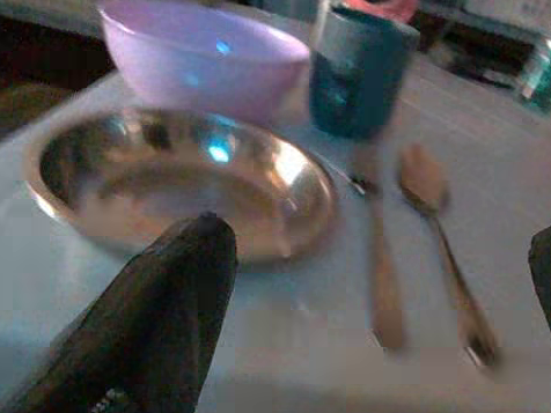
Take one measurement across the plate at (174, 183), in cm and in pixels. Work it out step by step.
True span ≈ 13.6 cm
Edge pixels: (25, 170), (333, 197)
Span in pixels = √((333 - 25)² + (197 - 170)²) = 309 px
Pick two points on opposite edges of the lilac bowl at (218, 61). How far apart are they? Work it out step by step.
True span ≈ 12.1 cm
Edge pixels: (106, 43), (298, 75)
Span in pixels = √((298 - 106)² + (75 - 43)²) = 195 px
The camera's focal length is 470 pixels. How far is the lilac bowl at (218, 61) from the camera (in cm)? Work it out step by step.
Distance from the camera = focal length · true span / span in pixels = 470 · 12.1 / 195 = 29.2 cm
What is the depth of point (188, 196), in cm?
24.6
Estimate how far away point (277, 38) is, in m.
0.388
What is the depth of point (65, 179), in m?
0.211
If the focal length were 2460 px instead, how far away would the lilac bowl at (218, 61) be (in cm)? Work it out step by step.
Distance from the camera = focal length · true span / span in pixels = 2460 · 12.1 / 195 = 152.6 cm
